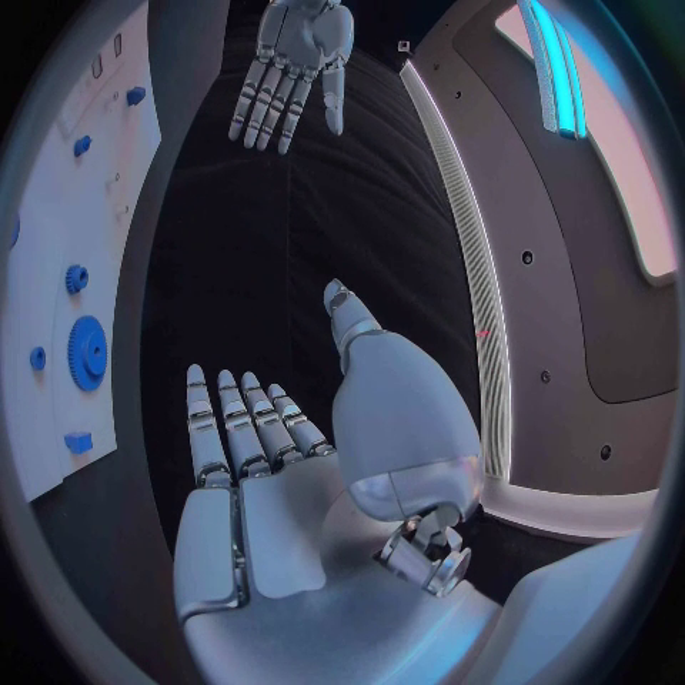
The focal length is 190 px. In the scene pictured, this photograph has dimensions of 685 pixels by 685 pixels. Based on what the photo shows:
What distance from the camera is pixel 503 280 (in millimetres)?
900

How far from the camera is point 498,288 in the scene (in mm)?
914

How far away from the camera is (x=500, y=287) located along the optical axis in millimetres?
916

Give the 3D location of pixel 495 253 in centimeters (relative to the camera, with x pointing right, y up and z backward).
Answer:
(101.5, 45.6, -93.0)

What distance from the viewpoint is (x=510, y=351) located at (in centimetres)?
85.1

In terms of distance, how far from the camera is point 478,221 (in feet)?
3.298

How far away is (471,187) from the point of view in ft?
3.329

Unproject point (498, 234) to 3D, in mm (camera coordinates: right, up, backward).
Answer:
(1034, 551, -896)

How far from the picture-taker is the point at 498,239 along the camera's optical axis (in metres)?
0.901

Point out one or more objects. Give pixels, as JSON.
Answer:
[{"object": "gear", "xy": [86, 353]}]

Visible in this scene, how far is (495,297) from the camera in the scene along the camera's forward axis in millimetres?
925
